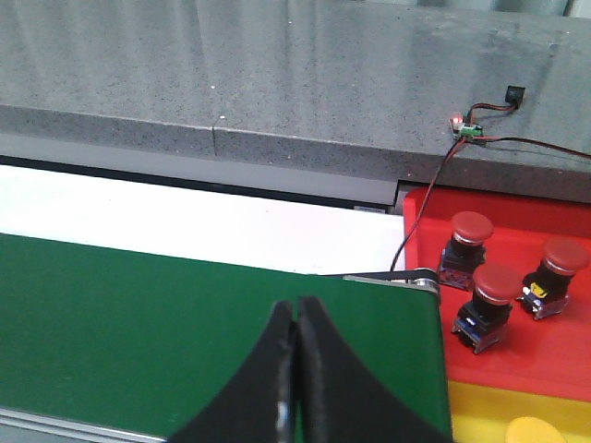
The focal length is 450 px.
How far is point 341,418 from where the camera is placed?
0.214 feet

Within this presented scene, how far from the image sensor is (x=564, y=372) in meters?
0.387

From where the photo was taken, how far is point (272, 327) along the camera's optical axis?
0.317 ft

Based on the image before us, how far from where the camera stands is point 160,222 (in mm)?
533

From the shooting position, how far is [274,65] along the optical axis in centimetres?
66.6

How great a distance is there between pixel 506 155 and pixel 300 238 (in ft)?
0.787

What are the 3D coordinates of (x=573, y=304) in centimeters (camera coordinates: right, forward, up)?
(26.9, 44.6, -9.0)

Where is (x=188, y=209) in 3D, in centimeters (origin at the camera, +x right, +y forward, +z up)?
(-13.5, 55.6, 0.4)

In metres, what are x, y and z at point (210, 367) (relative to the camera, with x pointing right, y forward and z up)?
(-0.061, 0.312, -0.107)

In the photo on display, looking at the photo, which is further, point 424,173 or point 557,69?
point 557,69

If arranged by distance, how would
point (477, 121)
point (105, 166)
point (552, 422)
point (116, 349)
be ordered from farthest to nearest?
point (105, 166) > point (477, 121) > point (552, 422) > point (116, 349)

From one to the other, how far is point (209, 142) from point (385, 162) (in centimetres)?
20.4

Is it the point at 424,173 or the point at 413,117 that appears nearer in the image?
the point at 424,173

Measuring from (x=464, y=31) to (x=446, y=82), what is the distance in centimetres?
24.7

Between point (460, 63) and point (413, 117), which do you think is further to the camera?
point (460, 63)

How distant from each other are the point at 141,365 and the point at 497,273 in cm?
28.2

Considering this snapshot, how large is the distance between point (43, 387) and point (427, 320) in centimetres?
26.9

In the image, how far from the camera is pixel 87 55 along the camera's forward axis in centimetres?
67.5

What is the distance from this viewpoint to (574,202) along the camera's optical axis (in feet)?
1.632

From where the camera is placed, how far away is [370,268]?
1.589 feet

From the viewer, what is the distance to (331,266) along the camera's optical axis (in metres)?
0.484

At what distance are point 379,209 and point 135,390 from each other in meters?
0.359

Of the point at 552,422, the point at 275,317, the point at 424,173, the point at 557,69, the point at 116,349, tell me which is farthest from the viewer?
the point at 557,69
